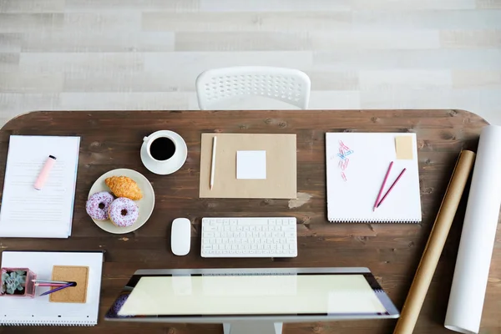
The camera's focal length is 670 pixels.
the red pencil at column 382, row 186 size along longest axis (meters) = 0.16
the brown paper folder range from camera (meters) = 2.05
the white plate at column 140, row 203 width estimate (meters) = 0.20
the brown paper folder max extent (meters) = 0.30
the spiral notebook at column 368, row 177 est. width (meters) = 0.32
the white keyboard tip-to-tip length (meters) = 0.28
